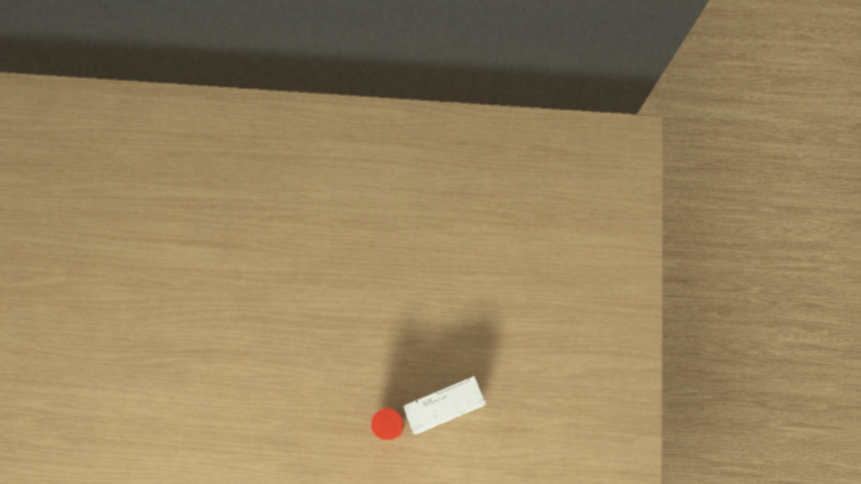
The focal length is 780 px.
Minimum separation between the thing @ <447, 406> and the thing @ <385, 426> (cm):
0.7
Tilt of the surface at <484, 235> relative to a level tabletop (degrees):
0
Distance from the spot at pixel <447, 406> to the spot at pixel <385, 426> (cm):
7.5
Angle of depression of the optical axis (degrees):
76
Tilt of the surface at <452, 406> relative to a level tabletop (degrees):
0
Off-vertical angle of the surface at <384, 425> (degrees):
90
